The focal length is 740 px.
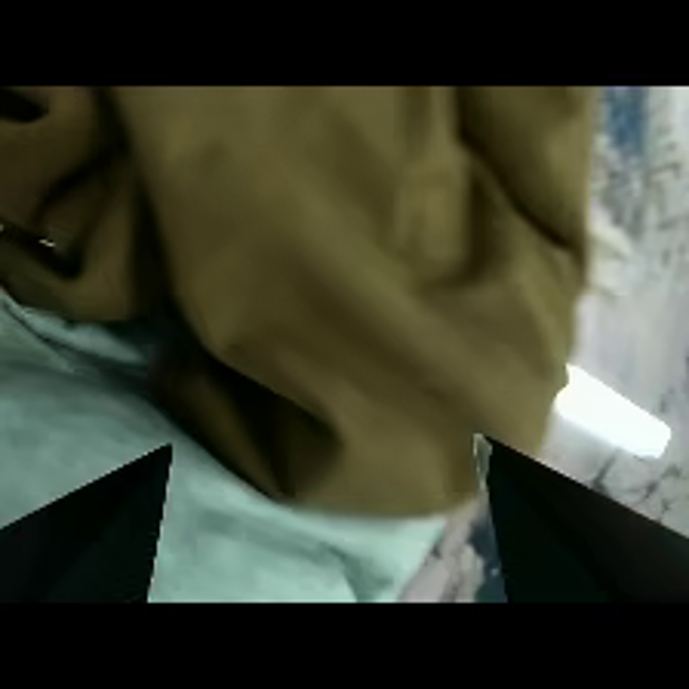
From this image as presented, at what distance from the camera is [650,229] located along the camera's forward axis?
1.271 feet

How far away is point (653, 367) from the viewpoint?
416 mm

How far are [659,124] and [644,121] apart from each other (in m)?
0.012

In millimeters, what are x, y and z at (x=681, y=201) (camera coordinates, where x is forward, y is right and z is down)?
(394, 192, -83)

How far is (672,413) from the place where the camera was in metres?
0.435

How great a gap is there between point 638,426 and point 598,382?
50 millimetres

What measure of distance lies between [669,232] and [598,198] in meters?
0.060

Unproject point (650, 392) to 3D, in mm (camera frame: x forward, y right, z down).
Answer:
(420, 187, 21)

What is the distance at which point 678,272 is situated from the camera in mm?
406

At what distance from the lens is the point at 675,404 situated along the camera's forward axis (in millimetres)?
435

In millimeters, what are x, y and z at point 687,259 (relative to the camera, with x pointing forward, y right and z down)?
(407, 201, -53)

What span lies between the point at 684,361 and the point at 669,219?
0.088 meters

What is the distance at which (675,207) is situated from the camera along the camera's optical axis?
0.393 m

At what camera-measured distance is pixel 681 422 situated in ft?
1.451

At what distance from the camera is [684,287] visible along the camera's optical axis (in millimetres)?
412

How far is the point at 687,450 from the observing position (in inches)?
17.79
